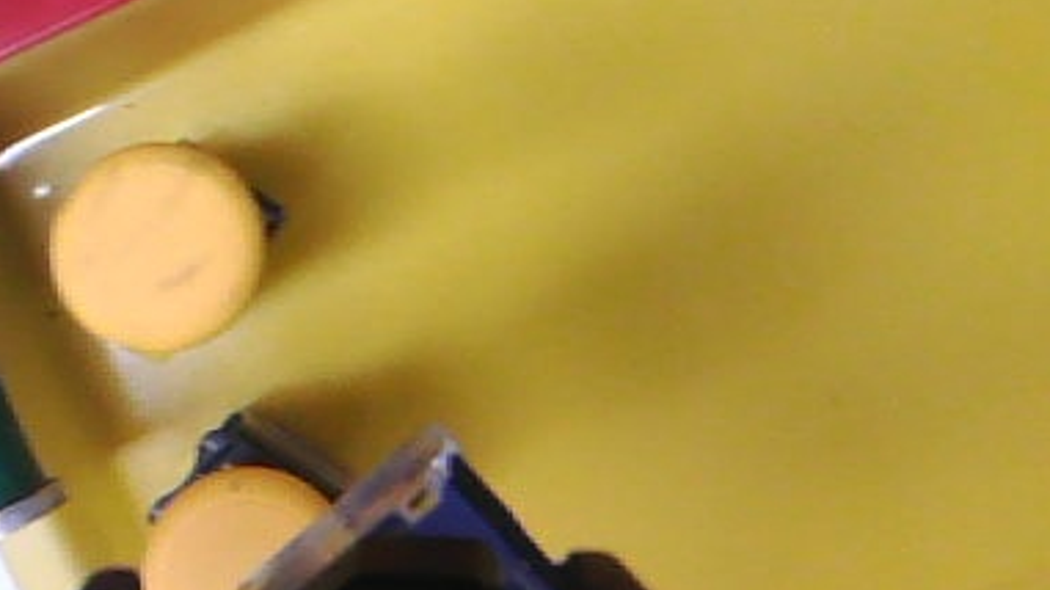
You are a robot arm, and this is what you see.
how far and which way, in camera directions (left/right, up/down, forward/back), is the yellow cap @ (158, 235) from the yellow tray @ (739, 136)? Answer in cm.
Left 12.8 centimetres; down 2.7 centimetres; back 8.1 centimetres.
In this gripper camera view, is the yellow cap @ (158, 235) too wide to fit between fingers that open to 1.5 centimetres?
Yep.
